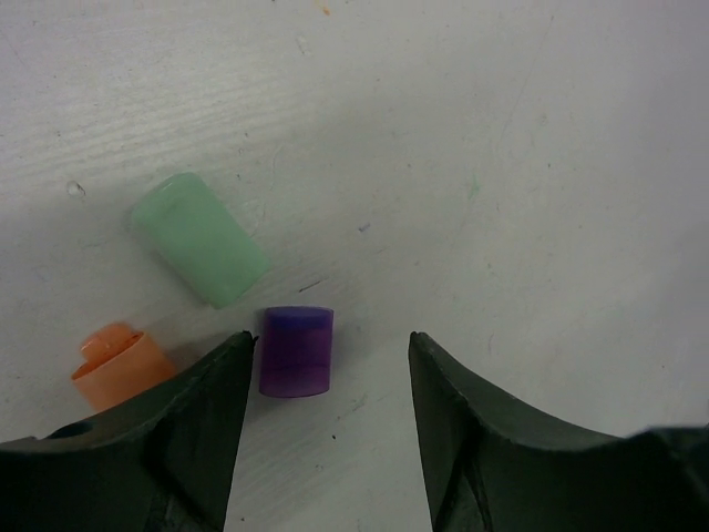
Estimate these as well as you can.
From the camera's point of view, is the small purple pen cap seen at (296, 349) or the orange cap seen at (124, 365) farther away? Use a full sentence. As for the orange cap seen at (124, 365) and the small purple pen cap seen at (296, 349), the farther away is the small purple pen cap.
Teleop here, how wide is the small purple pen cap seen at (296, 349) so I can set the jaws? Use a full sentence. To grasp the small purple pen cap seen at (296, 349), the gripper must open about 2.5cm.
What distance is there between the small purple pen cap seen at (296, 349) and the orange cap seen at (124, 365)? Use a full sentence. From the small purple pen cap seen at (296, 349) to the orange cap seen at (124, 365) it is 5.4cm.
